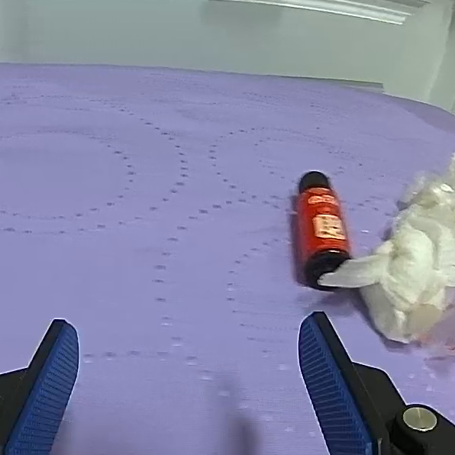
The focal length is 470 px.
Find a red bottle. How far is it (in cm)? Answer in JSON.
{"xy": [323, 227], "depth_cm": 21.0}
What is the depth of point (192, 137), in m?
0.30
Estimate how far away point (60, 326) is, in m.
0.11
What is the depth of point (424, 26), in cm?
68.5
